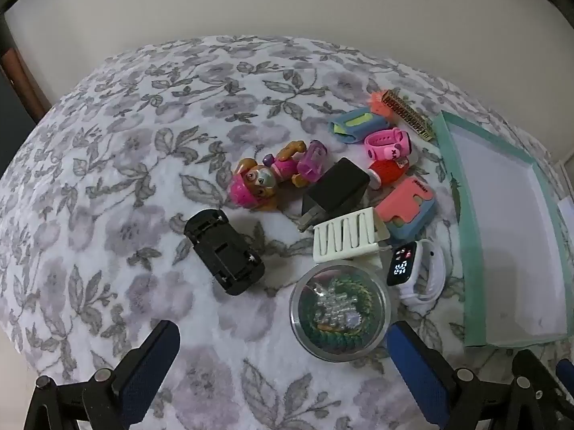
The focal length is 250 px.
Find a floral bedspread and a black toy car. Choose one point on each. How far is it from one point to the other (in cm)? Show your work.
Floral bedspread: at (81, 254), depth ≈ 19.8 cm
Black toy car: at (237, 267), depth ≈ 16.9 cm
Difference in the image plane ≈ 18.2 cm
Depth difference = 19.8 − 16.9 = 2.9 cm
Straight-line distance = √(difference in the image plane² + depth difference²) = √(18.2² + 2.9²) = 18.4 cm
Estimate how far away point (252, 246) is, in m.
0.203
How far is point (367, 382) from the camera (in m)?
0.163
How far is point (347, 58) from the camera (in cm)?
32.9
